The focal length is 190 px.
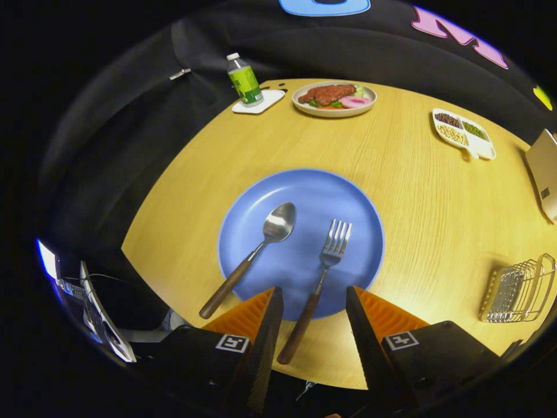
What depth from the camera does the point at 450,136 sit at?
0.238 m

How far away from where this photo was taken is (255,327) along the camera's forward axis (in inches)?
3.37

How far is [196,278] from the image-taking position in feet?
0.862

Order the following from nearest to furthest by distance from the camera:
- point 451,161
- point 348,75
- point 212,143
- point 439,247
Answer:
point 439,247, point 451,161, point 212,143, point 348,75

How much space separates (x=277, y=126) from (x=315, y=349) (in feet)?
1.513

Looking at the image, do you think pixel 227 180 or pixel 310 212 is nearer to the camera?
pixel 310 212

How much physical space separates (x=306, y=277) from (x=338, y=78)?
0.721 meters

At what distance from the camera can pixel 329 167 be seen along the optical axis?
28.9 centimetres

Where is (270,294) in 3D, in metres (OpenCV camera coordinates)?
(-0.009, 0.074, 0.133)

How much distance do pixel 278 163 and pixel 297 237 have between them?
0.527 feet

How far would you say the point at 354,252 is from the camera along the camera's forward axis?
7.94 inches

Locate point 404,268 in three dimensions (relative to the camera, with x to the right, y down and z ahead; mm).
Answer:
(147, 82, 179)

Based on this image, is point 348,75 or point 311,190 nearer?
point 311,190

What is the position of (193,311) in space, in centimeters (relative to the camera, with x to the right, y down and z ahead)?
(-14.4, 17.7, 23.6)

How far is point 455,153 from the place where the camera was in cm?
22.7

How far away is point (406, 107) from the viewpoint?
33.2 cm

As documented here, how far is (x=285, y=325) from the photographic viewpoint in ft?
0.630

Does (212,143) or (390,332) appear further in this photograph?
(212,143)

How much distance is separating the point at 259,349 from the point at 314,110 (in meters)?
0.433

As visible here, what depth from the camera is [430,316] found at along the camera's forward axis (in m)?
0.134

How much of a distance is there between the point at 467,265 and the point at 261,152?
1.326ft

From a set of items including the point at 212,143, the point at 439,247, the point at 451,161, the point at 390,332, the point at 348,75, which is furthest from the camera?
the point at 348,75

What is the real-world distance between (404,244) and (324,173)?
0.495 feet
